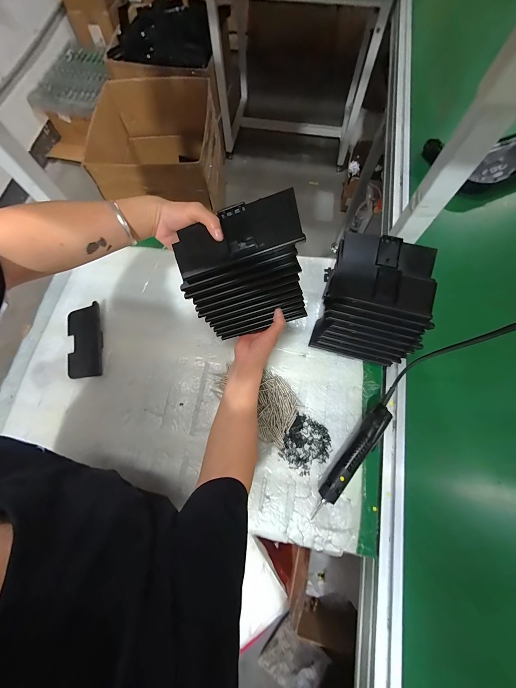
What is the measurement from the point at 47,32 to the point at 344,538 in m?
3.025

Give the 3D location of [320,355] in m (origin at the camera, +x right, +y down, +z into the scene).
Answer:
(0.134, 0.025, 0.549)

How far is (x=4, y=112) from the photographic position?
156.2cm

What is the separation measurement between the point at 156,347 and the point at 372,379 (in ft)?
1.543

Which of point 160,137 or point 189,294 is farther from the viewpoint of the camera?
point 160,137

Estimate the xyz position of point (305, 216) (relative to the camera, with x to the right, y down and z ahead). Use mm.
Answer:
(288, -763, 1536)

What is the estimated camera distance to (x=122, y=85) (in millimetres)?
1307

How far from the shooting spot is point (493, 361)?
0.627 metres

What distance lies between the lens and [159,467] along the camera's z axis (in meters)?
0.488

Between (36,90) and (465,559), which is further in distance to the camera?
(36,90)

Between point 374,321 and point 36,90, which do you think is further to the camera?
point 36,90

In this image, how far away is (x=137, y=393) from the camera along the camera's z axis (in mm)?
536

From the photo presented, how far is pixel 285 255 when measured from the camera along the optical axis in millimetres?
340

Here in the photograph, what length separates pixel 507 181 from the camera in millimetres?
651

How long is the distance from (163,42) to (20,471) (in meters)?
1.970

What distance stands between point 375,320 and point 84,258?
0.447 meters

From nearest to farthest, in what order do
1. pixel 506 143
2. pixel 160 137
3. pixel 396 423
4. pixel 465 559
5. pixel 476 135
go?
1. pixel 476 135
2. pixel 396 423
3. pixel 506 143
4. pixel 465 559
5. pixel 160 137

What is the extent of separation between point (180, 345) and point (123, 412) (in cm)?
18.0

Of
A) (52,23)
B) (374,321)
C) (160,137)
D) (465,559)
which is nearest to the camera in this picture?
(374,321)

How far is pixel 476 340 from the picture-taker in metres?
0.294

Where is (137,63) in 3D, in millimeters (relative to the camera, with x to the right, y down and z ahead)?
(-619, -1437, 1313)

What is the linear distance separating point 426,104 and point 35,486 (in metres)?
2.785

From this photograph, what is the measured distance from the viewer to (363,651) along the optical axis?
0.448m
